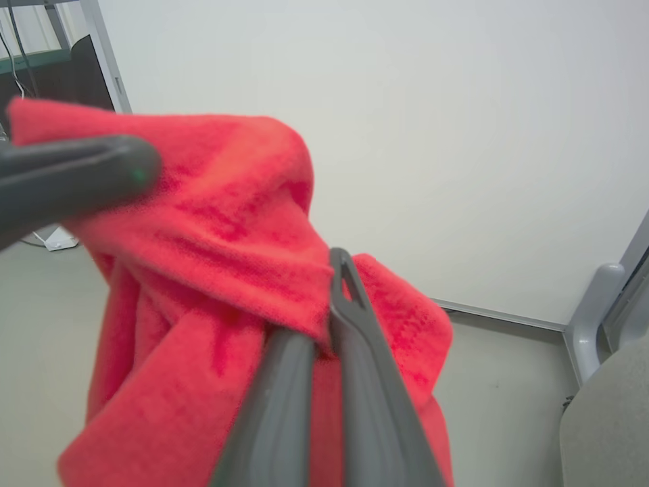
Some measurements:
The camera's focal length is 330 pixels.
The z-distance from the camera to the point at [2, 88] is 51.2 inches.
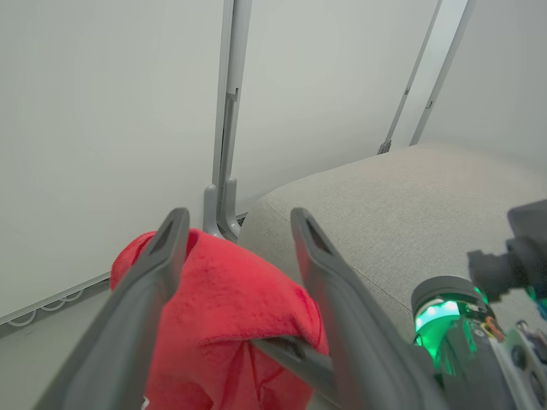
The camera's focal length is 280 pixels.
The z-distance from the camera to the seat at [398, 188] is 24.8 inches.
